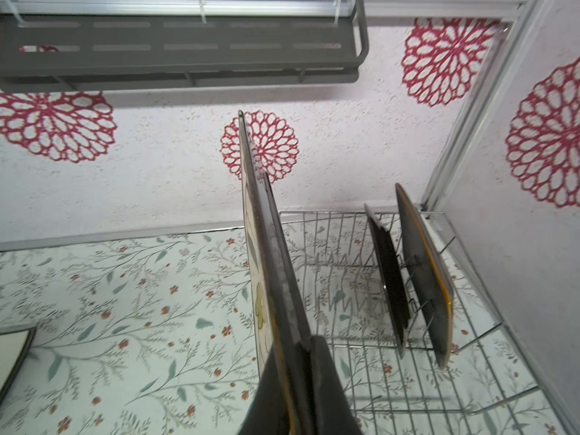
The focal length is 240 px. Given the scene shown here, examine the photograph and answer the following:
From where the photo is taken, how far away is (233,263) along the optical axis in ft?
1.768

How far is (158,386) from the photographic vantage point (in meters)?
0.389

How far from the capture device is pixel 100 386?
0.392m

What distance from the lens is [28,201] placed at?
0.550 m

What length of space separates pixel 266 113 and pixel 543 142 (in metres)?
0.494

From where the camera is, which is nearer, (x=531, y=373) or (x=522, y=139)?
(x=531, y=373)

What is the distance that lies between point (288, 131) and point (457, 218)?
0.472 meters

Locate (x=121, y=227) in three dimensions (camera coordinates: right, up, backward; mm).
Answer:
(-419, -23, -628)

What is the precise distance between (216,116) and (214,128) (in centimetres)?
2.4

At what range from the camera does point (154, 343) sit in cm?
43.1

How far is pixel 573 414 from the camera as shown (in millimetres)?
383

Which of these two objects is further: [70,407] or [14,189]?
[14,189]

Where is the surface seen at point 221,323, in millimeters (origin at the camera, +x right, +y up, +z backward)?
(-123, -180, -451)

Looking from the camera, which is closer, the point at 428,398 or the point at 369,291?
the point at 428,398

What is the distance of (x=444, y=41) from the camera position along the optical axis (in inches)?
16.71

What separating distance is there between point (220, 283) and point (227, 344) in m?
0.117

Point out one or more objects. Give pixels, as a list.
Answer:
- cream flower-painted plate (268, 241)
- silver wire dish rack (406, 388)

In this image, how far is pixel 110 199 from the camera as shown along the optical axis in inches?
22.57
